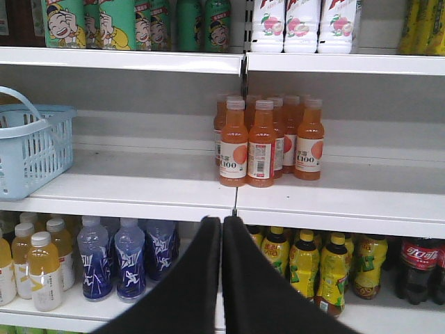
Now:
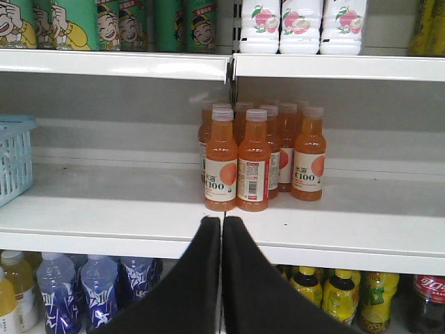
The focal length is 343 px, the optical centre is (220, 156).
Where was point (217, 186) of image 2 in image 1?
[230, 165]
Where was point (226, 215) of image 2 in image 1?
[238, 189]
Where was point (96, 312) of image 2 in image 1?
[127, 272]
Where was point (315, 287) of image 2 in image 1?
[313, 251]
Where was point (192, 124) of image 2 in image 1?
[209, 115]
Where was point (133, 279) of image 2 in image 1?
[157, 247]
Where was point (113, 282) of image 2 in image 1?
[141, 246]
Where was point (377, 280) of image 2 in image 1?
[368, 249]
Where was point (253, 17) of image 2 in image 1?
[262, 22]
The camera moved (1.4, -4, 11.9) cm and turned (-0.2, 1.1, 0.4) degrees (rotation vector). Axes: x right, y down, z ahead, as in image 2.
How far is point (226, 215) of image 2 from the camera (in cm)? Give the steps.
Match in image 1: (238, 189)
Lens distortion: small
Without the rotation = (238, 189) rotated by (0.2, -1.1, -0.4) degrees = (232, 188)
Shift in y = 188 - 215 = -27 px
Pixels from centre = 188 - 156 = 32 px
Depth = (focal length * move down - pixels from centre * move ahead) / shift = (343 * (-4) - 32 * 11.9) / (-27) = (-1372 - 380.8) / (-27) = -1752.8 / (-27) = 64.9 cm
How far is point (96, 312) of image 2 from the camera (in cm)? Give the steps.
Match in image 1: (127, 272)
Lens distortion: small
Without the rotation = (127, 272) rotated by (0.2, -1.1, -0.4) degrees = (121, 272)
Shift in y = 272 - 312 = -40 px
Pixels from centre = 272 - 156 = 116 px
Depth = (focal length * move down - pixels from centre * move ahead) / shift = (343 * (-4) - 116 * 11.9) / (-40) = (-1372 - 1380.4) / (-40) = -2752.4 / (-40) = 68.8 cm
